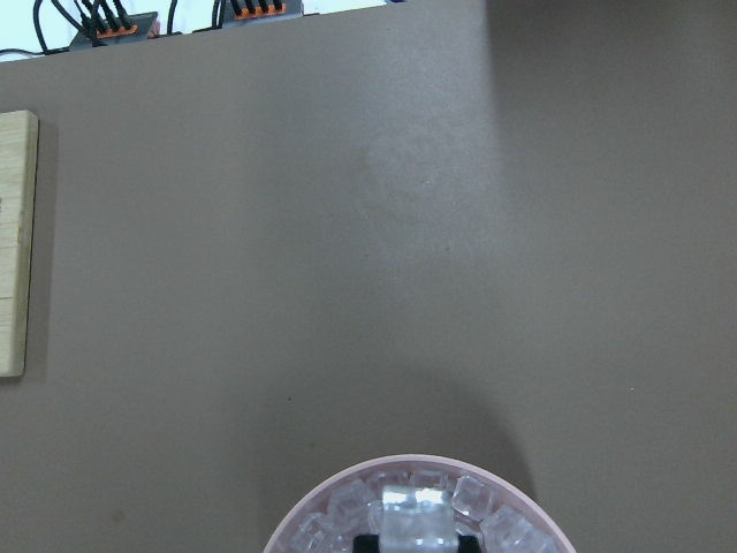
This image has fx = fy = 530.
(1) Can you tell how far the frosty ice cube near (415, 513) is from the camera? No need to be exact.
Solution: 17 centimeters.
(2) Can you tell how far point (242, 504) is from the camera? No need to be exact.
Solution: 41 centimeters.
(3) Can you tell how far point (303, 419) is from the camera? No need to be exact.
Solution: 42 centimeters.
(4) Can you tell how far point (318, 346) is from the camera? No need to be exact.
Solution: 43 centimeters.
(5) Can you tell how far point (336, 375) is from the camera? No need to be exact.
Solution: 42 centimeters.
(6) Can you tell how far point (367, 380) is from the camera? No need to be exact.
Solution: 42 centimeters.
